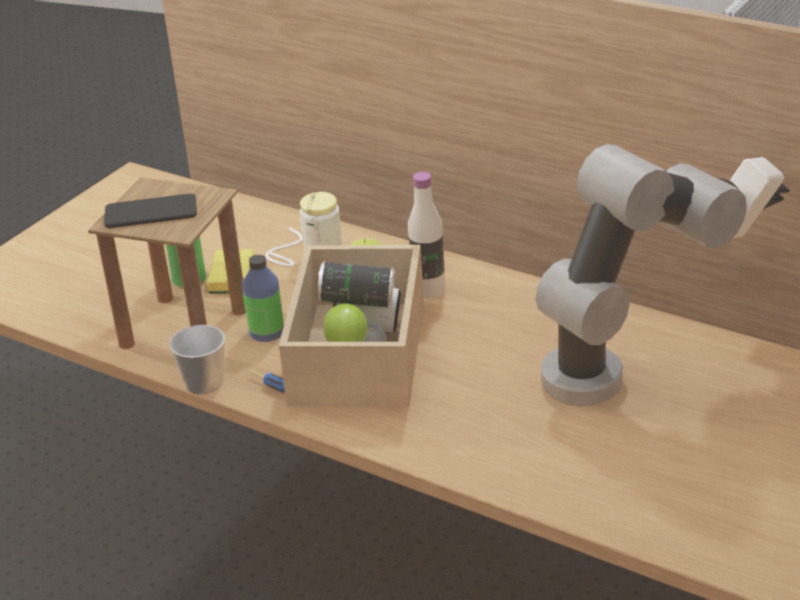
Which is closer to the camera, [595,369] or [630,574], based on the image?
[595,369]

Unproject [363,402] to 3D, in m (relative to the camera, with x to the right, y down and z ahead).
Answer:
(-0.059, 0.165, 2.423)

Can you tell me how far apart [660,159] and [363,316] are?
62.4 cm

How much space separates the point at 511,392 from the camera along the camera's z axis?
2435 mm

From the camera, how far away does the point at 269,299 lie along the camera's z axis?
2.55 m

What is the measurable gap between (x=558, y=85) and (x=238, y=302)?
0.69 m

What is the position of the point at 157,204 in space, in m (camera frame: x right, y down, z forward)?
(-0.405, -0.159, 2.515)

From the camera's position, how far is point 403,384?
239.6 cm

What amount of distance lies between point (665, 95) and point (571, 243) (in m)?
0.39

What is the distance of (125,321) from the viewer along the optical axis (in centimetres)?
257.7

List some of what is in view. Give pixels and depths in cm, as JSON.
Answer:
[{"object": "bottle", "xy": [427, 236], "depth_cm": 260.7}]

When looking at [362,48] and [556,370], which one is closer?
[556,370]

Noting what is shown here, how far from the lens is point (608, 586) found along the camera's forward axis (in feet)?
9.72

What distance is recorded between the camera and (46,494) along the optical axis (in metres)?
3.31

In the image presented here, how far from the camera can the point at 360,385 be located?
240.4 centimetres

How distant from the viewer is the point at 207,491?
327.9 centimetres

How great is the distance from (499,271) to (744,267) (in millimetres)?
436

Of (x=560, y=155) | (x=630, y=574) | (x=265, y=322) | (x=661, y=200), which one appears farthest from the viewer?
(x=630, y=574)
